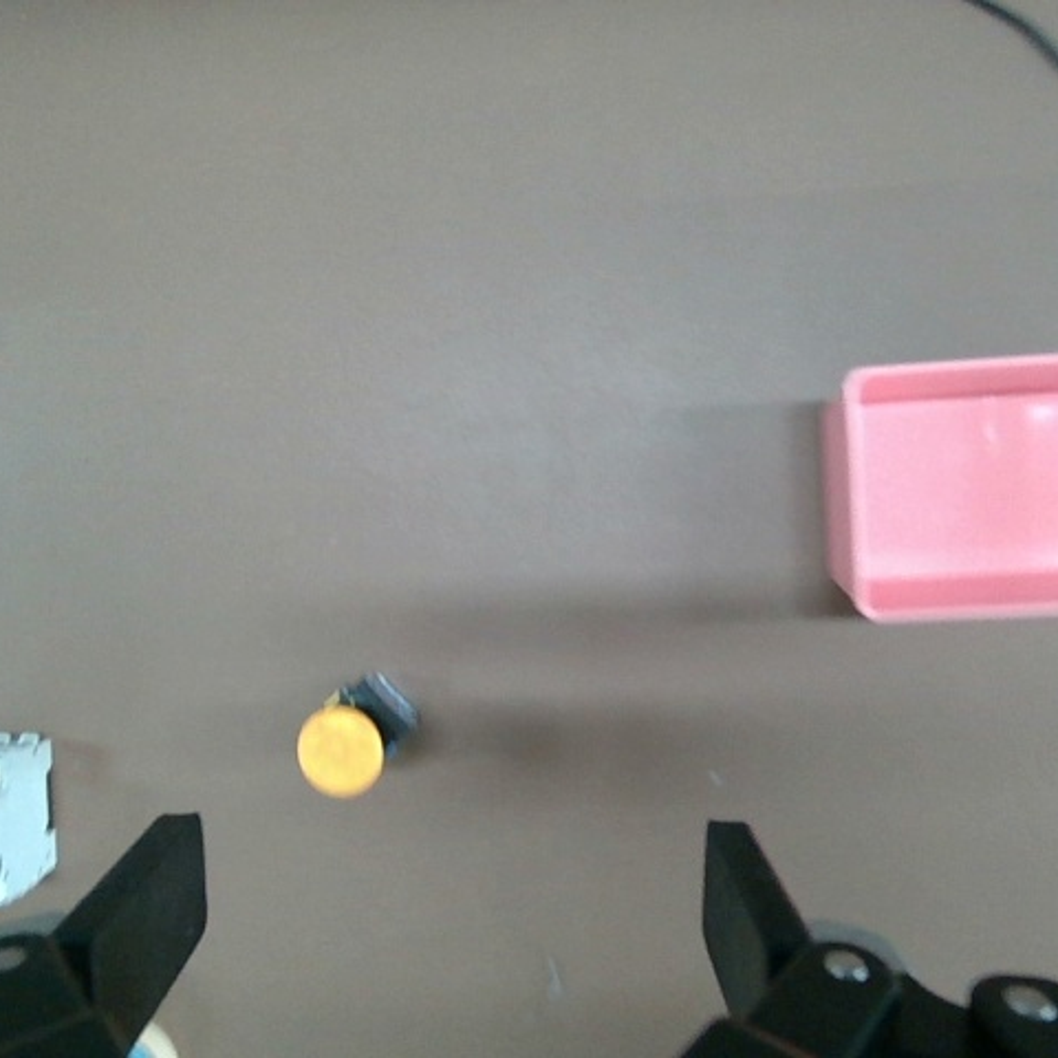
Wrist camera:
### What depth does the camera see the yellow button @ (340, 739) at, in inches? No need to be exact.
Approximately 15 inches.

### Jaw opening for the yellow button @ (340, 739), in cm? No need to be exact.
About 4 centimeters across.

